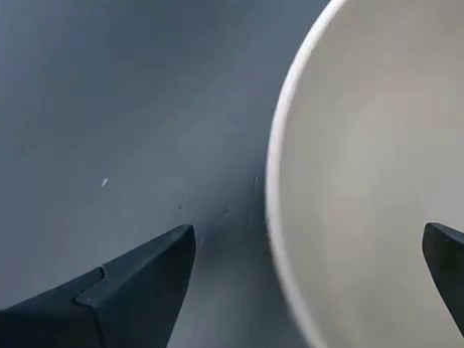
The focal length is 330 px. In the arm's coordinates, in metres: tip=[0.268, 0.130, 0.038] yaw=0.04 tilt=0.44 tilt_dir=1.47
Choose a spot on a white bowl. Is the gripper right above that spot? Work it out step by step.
White bowl: pixel (436, 127)
Going straight down, the gripper lands at: (294, 230)
Offset right in the picture ~ 0.073 m
Offset up in the picture ~ 0.053 m
Picture right, in the arm's axes = (cos(yaw), sin(yaw)) = (cos(0.04), sin(0.04)) = (0.999, 0.040)
Picture up, in the arm's axes = (-sin(yaw), cos(yaw)) = (-0.040, 0.999)
Move = offset right * picture right + offset up * picture up = 0.073 * (0.999, 0.040) + 0.053 * (-0.040, 0.999) = (0.071, 0.056) m
Goal = tip + move = (0.268, 0.130) + (0.071, 0.056) = (0.339, 0.186) m
Length of the move = sqrt(0.071**2 + 0.056**2) = 0.090 m
Lined up (within 0.02 m)? 0.090 >= 0.02, so no
